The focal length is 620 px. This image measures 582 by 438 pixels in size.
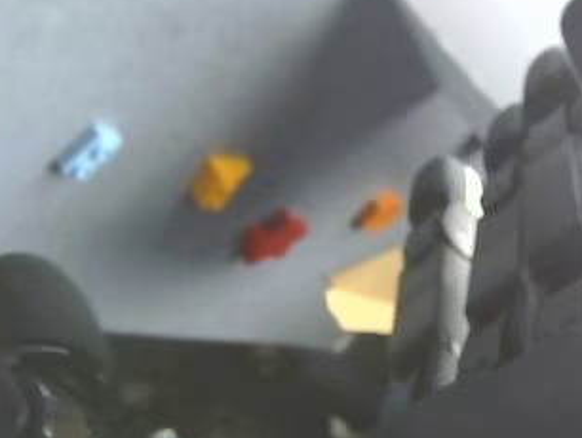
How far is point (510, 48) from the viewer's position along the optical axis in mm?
325

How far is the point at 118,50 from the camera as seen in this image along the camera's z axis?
35.2 cm

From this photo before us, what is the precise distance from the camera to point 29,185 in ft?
1.315

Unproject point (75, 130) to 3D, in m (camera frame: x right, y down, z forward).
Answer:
(-0.113, -0.047, 0.383)

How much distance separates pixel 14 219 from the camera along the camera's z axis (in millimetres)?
420

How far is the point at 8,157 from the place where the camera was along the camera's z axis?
37.7 cm

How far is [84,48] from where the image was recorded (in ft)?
1.122

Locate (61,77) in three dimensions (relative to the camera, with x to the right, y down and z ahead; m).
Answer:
(-0.109, -0.069, 0.351)

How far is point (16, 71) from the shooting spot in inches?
13.22

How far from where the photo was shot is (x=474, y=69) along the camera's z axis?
0.332 metres

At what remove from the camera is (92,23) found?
33.2cm
